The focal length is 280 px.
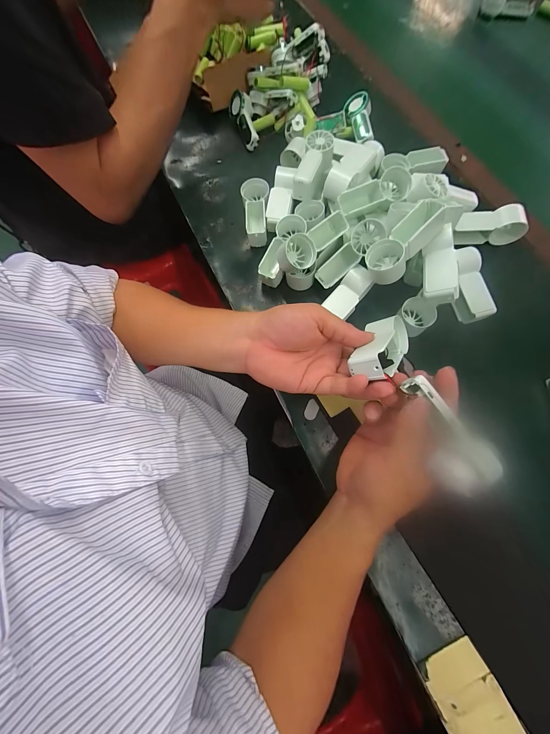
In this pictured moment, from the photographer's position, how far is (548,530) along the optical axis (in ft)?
0.95

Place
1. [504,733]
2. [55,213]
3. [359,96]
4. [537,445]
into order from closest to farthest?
[504,733] → [537,445] → [359,96] → [55,213]

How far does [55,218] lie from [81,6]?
462 millimetres

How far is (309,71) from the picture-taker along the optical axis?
42.6 centimetres

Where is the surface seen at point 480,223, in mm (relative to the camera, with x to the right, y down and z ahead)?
(268, -186, 359)

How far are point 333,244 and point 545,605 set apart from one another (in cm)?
42.9

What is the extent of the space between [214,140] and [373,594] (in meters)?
1.25

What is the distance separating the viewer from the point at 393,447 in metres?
0.23

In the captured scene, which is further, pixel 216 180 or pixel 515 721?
pixel 216 180

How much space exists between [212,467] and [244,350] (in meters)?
0.16

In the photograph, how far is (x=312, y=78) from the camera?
43.3 cm

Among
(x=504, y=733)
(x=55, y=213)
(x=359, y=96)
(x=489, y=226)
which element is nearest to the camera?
(x=504, y=733)

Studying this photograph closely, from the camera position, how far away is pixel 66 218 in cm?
56.1

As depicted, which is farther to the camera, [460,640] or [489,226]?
[489,226]

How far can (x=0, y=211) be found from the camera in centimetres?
52.7

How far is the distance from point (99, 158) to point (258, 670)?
558 mm

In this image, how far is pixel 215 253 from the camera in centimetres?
40.8

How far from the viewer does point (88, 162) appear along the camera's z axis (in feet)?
1.09

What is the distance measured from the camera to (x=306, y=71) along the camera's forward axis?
43.1cm

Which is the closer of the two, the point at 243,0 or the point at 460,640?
the point at 460,640

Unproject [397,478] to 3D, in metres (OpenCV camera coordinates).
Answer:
(0.097, 0.088, 0.218)

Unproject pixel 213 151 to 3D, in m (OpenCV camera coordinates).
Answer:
(-0.100, -0.351, 0.449)

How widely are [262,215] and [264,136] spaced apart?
16.6cm
